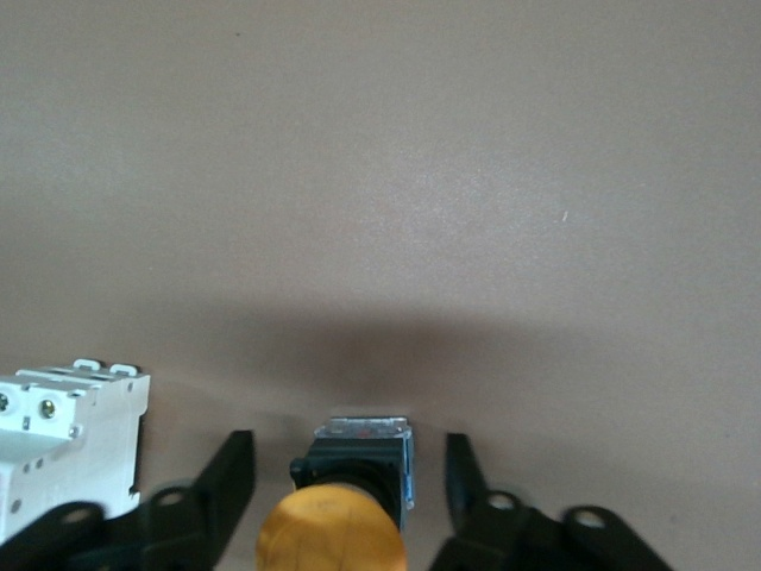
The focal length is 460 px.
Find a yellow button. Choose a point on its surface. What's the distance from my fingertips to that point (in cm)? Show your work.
Where the fingertips would meet: pixel (353, 454), depth ≈ 16.4 cm
Yellow button: pixel (326, 528), depth ≈ 11.3 cm
Forward = object depth - fingertip depth = 11.3 - 16.4 = -5.1 cm
Right of the fingertips ≈ -0.3 cm
Down from the fingertips ≈ 0.0 cm
Total distance = √(forward² + right² + down²) = √((-5.1)² + (-0.3)² + 0.0²) = 5.1 cm
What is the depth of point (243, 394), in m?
0.194
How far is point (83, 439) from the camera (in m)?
0.163
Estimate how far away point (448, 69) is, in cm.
18.2
